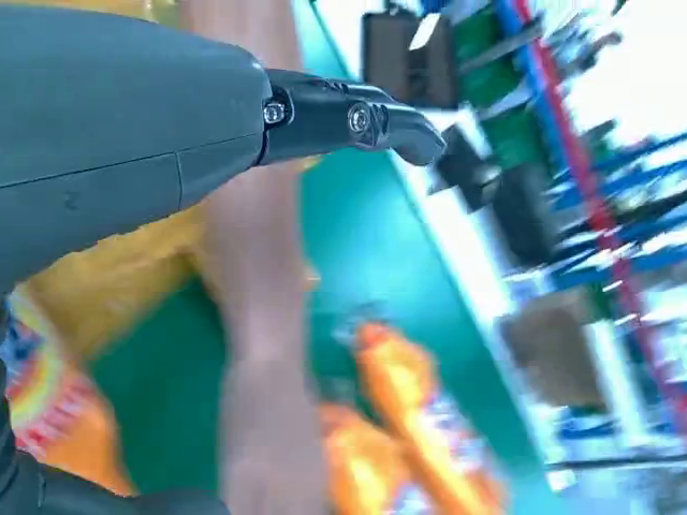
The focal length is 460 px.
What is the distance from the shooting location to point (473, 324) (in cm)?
77.2

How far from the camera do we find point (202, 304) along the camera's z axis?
36.3 centimetres

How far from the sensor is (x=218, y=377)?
0.35 meters

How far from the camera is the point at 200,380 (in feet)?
1.13

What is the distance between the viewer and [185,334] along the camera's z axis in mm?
347
